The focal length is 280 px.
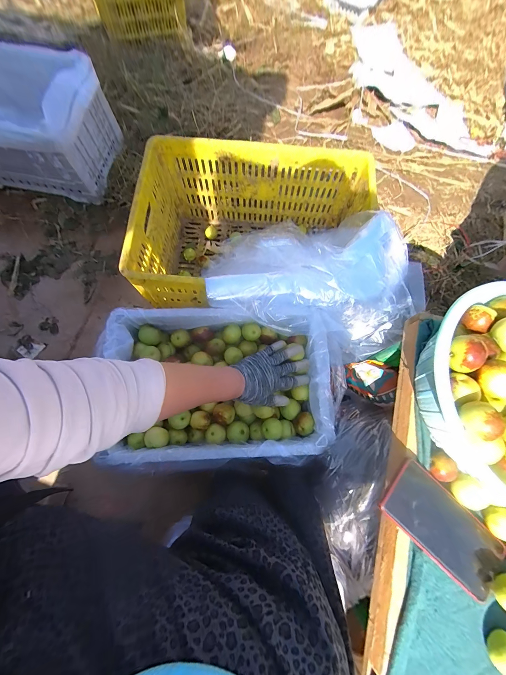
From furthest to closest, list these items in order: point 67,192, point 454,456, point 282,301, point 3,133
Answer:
point 67,192, point 3,133, point 282,301, point 454,456

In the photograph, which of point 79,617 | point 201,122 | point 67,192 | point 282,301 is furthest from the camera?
point 201,122

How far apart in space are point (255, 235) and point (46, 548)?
0.74 metres

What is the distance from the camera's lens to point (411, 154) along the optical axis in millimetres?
1050

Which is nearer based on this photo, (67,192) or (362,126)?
(67,192)

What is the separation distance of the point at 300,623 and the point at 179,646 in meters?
0.11

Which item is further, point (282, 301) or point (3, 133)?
point (3, 133)

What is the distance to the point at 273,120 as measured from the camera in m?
1.08

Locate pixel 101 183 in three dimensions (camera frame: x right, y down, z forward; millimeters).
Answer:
(-490, -496, 896)

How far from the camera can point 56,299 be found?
2.657 feet

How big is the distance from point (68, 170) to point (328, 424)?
0.94 m

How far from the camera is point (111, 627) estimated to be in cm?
25.7

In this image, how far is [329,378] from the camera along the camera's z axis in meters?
0.52

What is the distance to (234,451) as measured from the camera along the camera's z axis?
48.7 cm

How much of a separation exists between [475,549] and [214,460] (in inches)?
14.79

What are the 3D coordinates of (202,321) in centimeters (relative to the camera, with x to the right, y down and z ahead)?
(-10.5, -3.3, 58.2)

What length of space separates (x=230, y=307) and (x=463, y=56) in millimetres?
2126

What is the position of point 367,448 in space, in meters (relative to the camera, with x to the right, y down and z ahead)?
(0.192, 0.187, 0.468)

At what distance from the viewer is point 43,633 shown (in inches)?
9.90

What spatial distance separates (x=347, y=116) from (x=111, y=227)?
1020mm

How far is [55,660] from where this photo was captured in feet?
0.80

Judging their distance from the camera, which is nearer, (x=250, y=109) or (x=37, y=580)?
(x=37, y=580)

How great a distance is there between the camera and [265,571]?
29.4 centimetres
